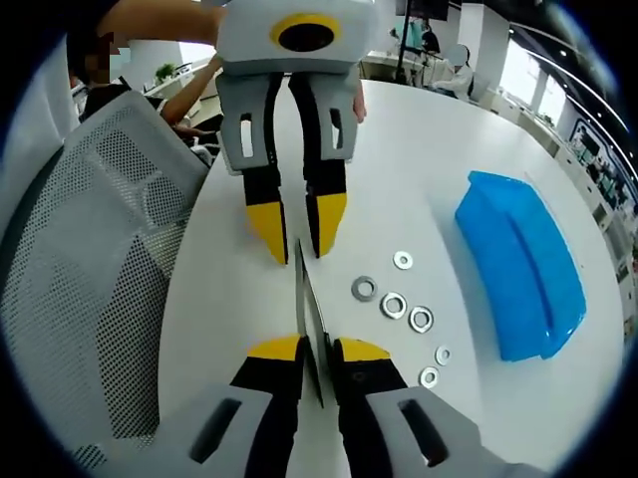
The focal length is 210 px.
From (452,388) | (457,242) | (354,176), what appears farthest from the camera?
(354,176)

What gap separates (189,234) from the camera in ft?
0.56

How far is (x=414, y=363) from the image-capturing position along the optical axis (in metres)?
0.11

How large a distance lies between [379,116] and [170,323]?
1.353 ft

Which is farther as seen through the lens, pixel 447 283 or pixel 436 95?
pixel 436 95

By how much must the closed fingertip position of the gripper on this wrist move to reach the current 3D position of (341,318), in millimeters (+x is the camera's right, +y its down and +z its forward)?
(10, -13, 7)

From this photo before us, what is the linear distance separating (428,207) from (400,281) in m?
0.09

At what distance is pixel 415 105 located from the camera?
1.264ft

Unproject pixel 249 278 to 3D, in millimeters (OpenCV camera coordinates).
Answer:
(-52, 25, 148)

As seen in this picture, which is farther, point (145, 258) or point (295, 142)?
point (295, 142)

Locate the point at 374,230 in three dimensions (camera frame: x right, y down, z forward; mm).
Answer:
(45, -12, 173)

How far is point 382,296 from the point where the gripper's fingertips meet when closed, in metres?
0.05

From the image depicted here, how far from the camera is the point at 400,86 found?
0.50m

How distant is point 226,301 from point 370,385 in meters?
0.12

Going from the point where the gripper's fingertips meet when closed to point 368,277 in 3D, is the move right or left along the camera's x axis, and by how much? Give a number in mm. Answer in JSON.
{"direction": "right", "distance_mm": 30}

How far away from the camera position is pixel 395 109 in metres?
0.35

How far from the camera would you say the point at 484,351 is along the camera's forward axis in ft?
0.36

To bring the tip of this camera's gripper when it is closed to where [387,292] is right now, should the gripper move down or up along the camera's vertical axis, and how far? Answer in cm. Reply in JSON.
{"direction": "up", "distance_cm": 2.8}

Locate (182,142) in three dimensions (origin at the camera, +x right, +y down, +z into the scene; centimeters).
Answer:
(-16.5, -12.2, 19.2)

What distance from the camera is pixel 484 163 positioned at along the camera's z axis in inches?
10.02

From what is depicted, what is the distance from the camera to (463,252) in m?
0.16

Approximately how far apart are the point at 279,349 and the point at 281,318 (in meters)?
0.04

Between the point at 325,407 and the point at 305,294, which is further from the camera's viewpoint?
the point at 305,294

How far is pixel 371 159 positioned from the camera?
0.761 feet

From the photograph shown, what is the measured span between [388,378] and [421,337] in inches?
2.96

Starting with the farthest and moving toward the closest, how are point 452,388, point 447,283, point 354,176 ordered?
point 354,176
point 447,283
point 452,388

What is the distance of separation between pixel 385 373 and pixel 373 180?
186 mm
